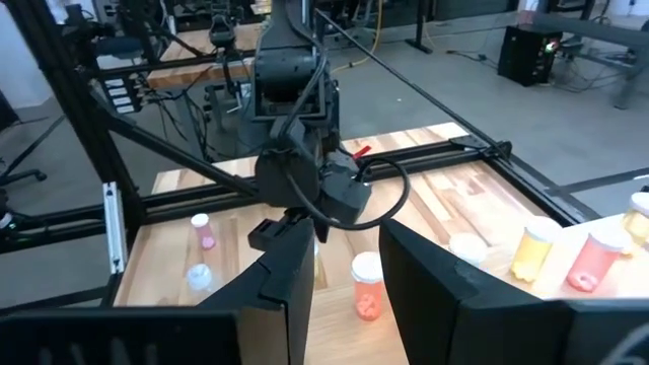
Prompt: From the camera's view, would pushing the white cap near <366, 263> on its right side make it slide toward the yellow bottle near <542, 232>?
a: yes
b: no
Response: b

Prompt: If you stood behind the lens, would the yellow bottle near <542, 232> be on your right compared to the white cap near <366, 263>?
a: yes
b: no
Response: a

